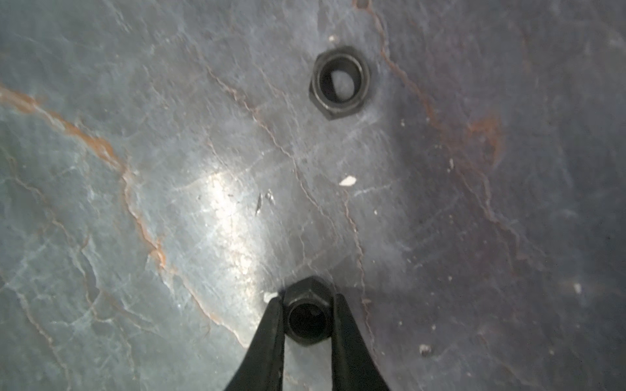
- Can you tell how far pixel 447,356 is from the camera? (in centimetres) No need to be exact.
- roughly 10 cm
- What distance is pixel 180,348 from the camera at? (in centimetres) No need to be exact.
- roughly 10 cm
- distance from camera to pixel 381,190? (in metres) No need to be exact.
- roughly 0.09 m
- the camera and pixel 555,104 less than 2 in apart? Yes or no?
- no
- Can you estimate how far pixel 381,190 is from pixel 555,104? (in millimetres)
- roughly 74 mm
